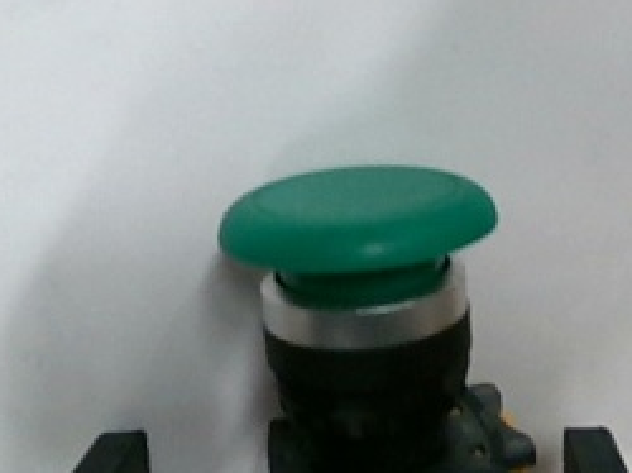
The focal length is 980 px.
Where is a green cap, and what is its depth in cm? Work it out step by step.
Position in the image: (355, 236)
Opposite edges: (221, 245), (491, 229)
Size in the image = sqrt((491 - 221)^2 + (245 - 229)^2) = 270 px
Physical size ≈ 3.5 cm
Depth = focal length * physical size / size in the image = 980 * 3.5 / 270 = 12.7 cm
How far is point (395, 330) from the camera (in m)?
0.125
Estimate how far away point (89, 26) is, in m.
0.144
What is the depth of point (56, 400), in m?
0.147
